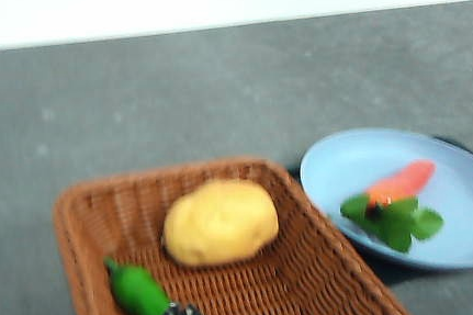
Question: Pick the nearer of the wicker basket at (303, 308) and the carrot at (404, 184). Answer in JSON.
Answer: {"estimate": "wicker basket"}

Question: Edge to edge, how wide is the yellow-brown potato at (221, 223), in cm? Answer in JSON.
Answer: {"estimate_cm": 8.7}

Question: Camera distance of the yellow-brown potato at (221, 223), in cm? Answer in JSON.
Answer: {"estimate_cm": 36.4}

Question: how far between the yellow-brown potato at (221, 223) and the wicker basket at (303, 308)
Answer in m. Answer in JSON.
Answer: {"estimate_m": 0.090}

